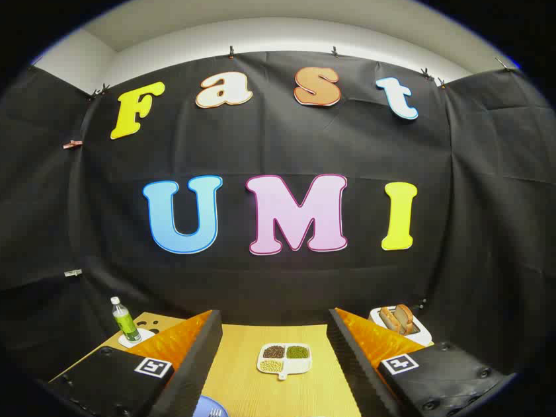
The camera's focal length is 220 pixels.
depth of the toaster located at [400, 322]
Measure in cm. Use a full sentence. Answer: The toaster located at [400, 322] appears at a camera distance of 38.6 centimeters.
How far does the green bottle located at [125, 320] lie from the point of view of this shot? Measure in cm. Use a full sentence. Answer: The estimated depth of the green bottle located at [125, 320] from the camera is 48.8 centimeters.
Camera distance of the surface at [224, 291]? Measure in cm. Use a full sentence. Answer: The surface at [224, 291] has a depth from the camera of 74.8 centimeters.
